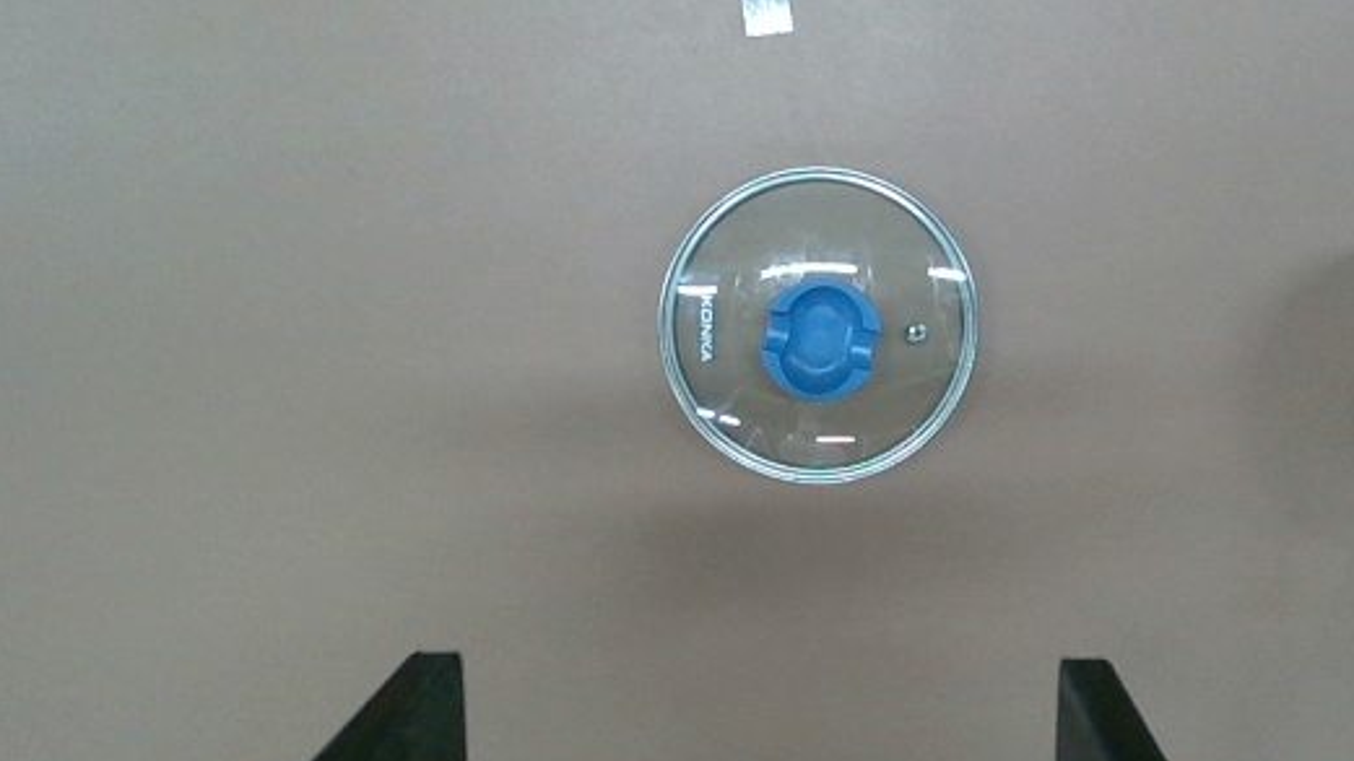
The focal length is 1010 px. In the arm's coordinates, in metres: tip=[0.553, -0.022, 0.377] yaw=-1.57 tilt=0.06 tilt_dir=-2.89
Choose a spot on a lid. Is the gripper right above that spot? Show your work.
Lid: at (817, 299)
Going straight down, the gripper lands at: (799, 315)
Gap right in the picture ≈ 0.010 m
Gap up in the picture ≈ 0.008 m
Picture right, in the arm's axes = (cos(yaw), sin(yaw)) = (cos(-1.57), sin(-1.57)) = (0.001, -1.000)
Picture up, in the arm's axes = (-sin(yaw), cos(yaw)) = (1.000, 0.001)
Move = gap right × picture right + gap up × picture up = 0.010 × (0.001, -1.000) + 0.008 × (1.000, 0.001) = (0.008, -0.010) m
Goal = tip + move = (0.553, -0.022) + (0.008, -0.010) = (0.561, -0.032) m
Distance to move = √(0.008² + (-0.010)²) = 0.013 m
Lined up (within 0.02 m)? 0.013 < 0.02, so yes
